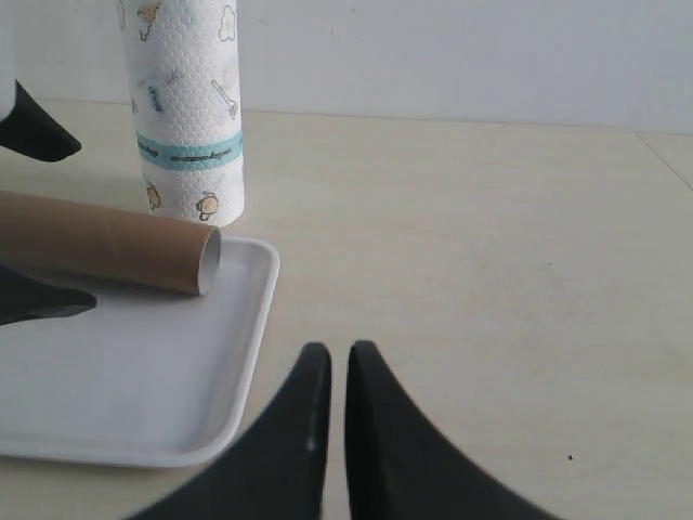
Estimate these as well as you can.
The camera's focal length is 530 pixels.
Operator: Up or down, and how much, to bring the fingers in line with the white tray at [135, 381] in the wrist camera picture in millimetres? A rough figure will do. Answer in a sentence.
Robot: It's 121 millimetres down.
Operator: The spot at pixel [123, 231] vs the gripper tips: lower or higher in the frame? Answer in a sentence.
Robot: The spot at pixel [123, 231] is higher in the frame.
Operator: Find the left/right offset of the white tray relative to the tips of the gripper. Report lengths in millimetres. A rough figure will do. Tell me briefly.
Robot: 122 millimetres to the left or so.
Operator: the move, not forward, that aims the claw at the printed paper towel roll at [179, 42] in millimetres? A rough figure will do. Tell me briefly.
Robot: 108 millimetres to the left and 68 millimetres up.
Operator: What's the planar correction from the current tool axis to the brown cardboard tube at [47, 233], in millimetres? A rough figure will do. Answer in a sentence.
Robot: Go 198 millimetres to the left and 52 millimetres down.
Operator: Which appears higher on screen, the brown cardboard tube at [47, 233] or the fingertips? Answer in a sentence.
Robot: In the image, the brown cardboard tube at [47, 233] appears higher than the fingertips.
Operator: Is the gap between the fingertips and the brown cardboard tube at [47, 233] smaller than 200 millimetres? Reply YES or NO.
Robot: NO.
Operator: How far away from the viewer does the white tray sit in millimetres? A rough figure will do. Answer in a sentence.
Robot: It's roughly 321 millimetres from the lens.
